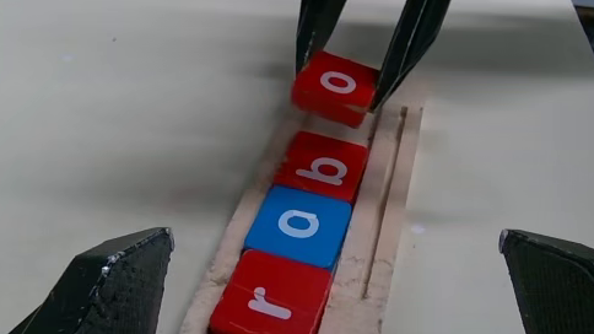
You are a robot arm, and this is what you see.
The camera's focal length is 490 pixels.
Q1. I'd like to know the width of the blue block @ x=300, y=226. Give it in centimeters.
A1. 3.3 cm

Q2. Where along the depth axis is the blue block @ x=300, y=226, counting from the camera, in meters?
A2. 0.174 m

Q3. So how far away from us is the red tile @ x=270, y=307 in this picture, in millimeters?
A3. 152 mm

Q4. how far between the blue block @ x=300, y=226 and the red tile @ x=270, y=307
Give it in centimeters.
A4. 3.5 cm

